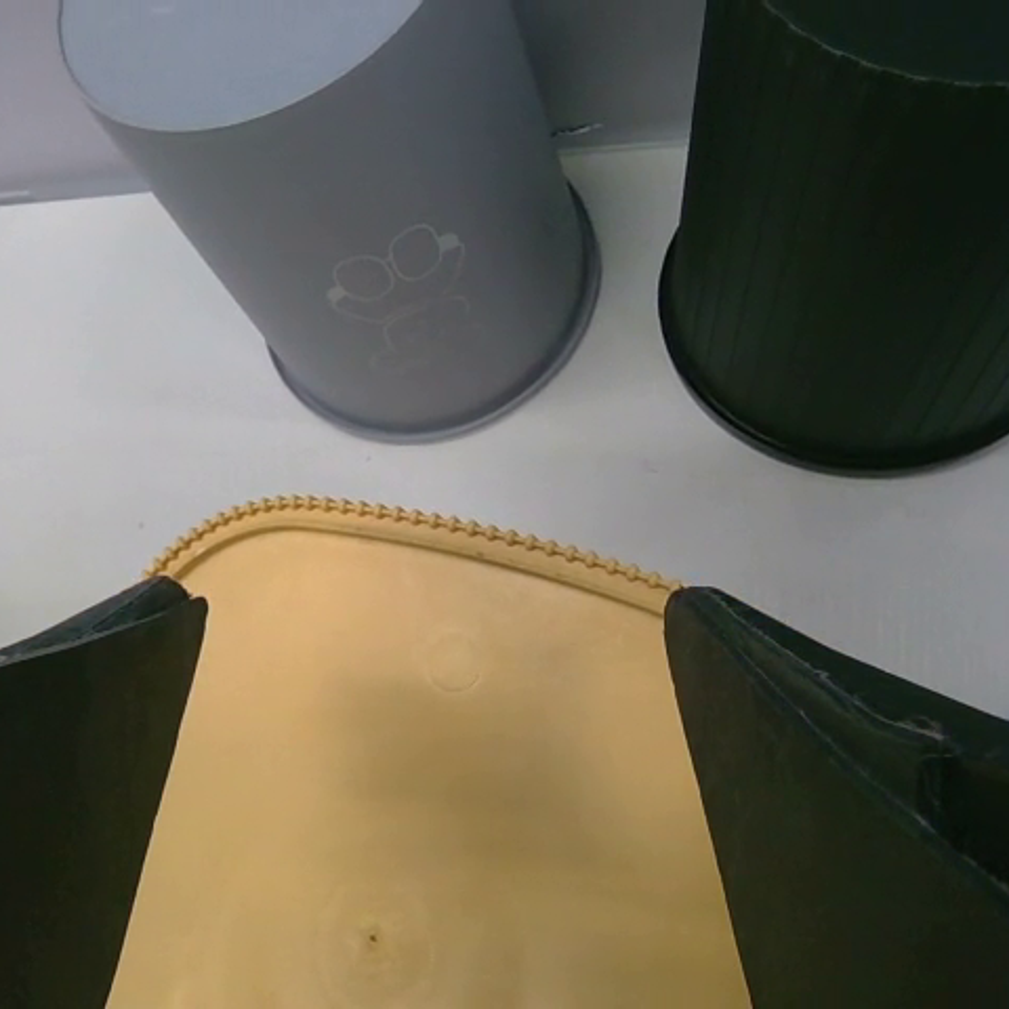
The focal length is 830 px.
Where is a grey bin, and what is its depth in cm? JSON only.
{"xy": [352, 158], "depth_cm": 34.2}
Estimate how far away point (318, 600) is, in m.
0.216
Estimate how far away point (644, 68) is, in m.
0.530
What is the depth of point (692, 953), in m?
0.169
